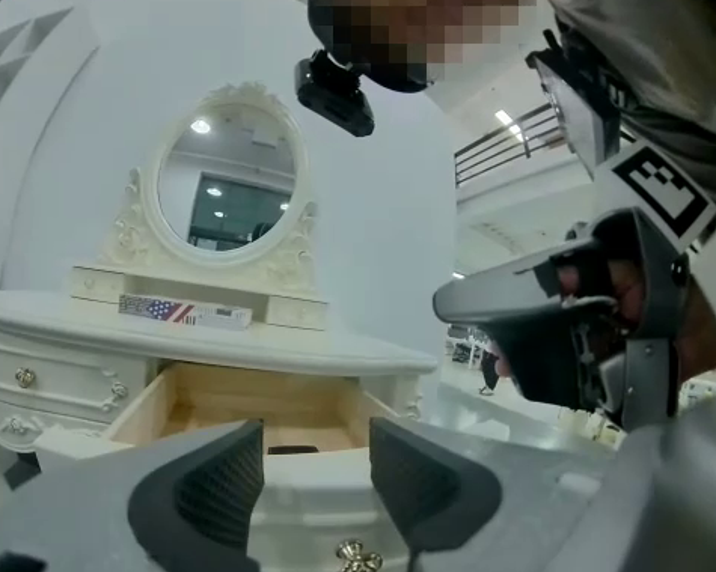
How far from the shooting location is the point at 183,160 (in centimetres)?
57.2

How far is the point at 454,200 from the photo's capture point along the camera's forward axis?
1.186m

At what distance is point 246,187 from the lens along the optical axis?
2.221 feet

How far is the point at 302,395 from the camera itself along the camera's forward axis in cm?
36.7

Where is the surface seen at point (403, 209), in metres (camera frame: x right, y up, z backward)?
(0.199, 0.329, -0.983)

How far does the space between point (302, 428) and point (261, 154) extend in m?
0.835

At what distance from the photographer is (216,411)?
0.294m

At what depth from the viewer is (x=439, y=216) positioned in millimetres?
1108

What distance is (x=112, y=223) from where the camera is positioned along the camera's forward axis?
0.431 metres

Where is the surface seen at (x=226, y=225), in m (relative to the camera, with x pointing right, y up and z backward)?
(-0.407, 0.204, -0.640)

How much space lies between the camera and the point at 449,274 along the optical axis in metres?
1.116

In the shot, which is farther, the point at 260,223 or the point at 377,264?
the point at 377,264

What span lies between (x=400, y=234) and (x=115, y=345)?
961 mm

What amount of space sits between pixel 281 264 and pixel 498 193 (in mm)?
3306

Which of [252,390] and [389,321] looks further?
[389,321]

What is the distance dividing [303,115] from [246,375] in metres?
0.945

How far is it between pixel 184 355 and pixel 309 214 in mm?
611

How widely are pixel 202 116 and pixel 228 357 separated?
0.856 metres

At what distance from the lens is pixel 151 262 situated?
489 mm

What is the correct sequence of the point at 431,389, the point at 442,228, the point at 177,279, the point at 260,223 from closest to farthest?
the point at 177,279
the point at 260,223
the point at 431,389
the point at 442,228

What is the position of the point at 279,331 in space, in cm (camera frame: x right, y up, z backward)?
(-16.3, -9.6, -44.9)

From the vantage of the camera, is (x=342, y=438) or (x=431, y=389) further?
(x=431, y=389)

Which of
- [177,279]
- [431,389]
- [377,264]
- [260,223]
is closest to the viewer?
[177,279]
